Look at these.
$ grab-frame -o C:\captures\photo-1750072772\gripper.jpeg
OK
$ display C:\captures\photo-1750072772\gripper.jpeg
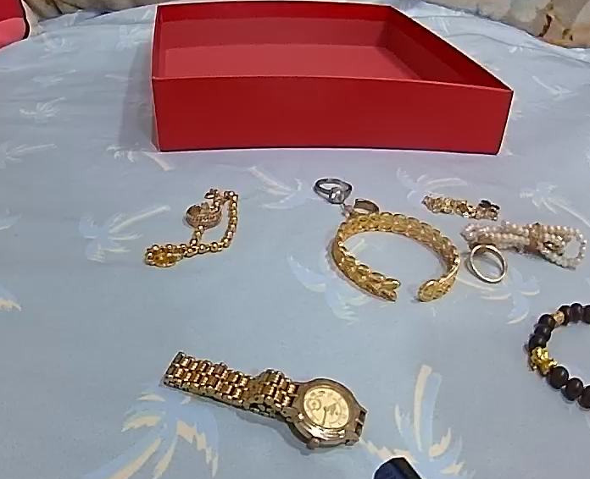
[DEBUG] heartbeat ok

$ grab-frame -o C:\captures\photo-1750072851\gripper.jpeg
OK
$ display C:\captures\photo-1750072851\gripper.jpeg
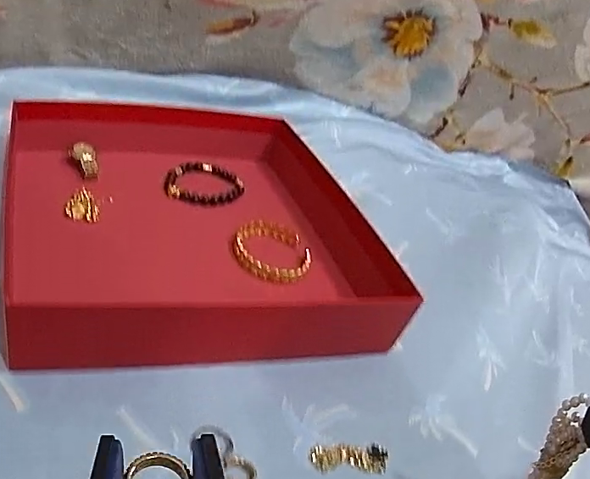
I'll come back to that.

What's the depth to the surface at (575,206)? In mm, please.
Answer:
699 mm
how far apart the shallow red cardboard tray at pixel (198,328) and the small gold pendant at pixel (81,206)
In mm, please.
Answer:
158 mm
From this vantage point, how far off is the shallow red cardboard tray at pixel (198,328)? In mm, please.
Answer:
254 mm
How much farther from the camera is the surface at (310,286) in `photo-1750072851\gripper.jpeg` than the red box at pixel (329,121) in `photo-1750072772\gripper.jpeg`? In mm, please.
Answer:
49 mm
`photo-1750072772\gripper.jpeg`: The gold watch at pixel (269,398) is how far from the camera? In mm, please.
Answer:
158 mm
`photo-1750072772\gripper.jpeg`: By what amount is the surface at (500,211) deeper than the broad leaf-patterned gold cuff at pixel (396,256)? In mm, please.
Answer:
49 mm
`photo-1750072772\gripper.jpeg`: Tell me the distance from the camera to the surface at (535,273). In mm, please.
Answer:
246 mm
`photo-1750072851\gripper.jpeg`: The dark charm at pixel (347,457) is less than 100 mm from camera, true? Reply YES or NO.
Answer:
NO
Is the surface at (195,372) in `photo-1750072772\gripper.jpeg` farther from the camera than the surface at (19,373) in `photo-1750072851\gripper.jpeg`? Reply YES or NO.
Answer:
NO
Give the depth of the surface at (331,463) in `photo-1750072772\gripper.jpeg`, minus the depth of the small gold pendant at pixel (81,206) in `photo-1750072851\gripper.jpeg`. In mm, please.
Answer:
-201 mm
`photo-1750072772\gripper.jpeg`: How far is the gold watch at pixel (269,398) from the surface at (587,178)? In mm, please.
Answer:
315 mm
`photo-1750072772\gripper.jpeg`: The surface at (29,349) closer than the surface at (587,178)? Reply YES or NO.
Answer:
YES
